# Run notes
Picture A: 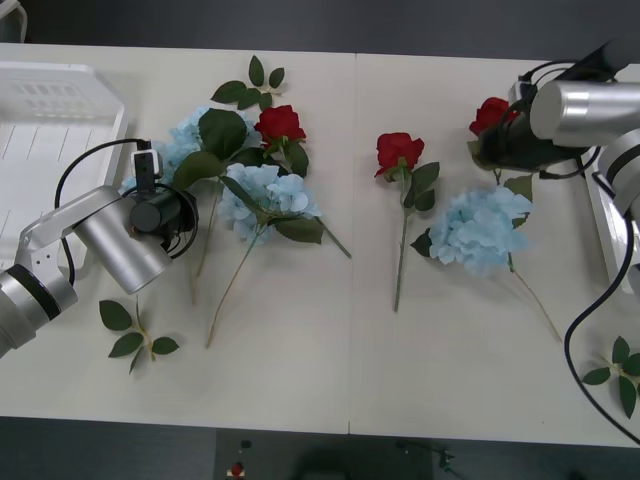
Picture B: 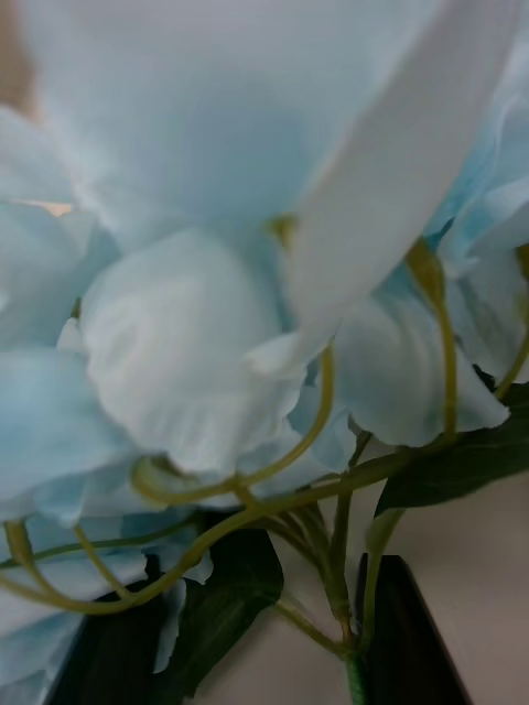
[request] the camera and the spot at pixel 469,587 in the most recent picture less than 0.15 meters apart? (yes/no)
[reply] Yes
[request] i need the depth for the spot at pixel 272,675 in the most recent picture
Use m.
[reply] 0.103
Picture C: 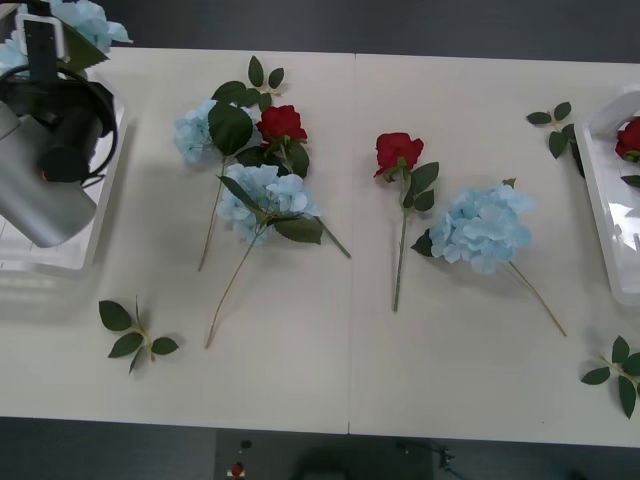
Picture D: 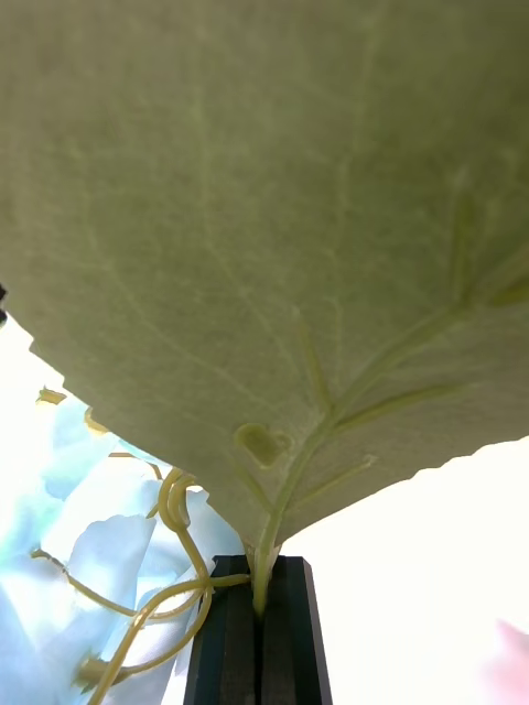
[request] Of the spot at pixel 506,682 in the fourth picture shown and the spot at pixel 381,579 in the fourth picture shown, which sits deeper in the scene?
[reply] spot at pixel 381,579 in the fourth picture shown
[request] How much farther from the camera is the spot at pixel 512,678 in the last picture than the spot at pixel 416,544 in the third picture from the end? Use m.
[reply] 0.130
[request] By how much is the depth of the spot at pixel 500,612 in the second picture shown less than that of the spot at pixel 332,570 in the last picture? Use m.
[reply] 0.194
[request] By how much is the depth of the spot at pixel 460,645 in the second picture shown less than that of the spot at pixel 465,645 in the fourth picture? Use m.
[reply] 0.150
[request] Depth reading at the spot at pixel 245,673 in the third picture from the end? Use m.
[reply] 0.102
